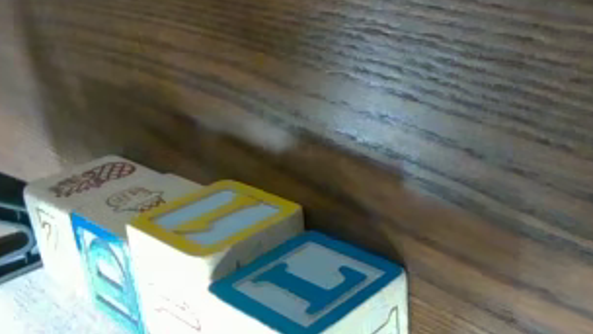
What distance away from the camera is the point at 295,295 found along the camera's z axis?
12.6 cm

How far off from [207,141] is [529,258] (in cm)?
9.5

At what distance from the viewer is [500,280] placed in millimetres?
114

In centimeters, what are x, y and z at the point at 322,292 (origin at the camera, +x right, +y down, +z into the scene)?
(0.6, 2.5, 12.6)

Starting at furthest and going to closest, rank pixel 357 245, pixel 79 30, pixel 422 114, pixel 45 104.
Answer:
pixel 45 104
pixel 79 30
pixel 357 245
pixel 422 114

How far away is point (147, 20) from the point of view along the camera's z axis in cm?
17.7

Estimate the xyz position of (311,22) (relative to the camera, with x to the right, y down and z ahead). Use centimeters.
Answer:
(0.3, -3.0, 13.0)

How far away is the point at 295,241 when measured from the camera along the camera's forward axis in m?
0.145

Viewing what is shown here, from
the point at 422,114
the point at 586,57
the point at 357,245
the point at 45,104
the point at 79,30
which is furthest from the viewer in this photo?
the point at 45,104

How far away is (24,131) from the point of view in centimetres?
27.6

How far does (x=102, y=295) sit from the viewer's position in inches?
6.89

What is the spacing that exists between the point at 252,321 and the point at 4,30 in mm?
187

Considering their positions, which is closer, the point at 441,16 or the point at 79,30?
the point at 441,16

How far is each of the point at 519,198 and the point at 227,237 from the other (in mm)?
63

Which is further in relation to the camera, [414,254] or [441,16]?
[414,254]

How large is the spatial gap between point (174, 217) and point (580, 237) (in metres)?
0.091

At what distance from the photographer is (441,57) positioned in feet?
0.355

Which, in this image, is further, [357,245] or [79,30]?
[79,30]

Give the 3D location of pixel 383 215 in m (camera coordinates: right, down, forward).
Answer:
(0.019, 0.010, 0.132)

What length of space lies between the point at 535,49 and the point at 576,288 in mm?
41

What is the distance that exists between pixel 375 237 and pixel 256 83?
45 mm

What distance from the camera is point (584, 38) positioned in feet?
0.289

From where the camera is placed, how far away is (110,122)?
213 mm
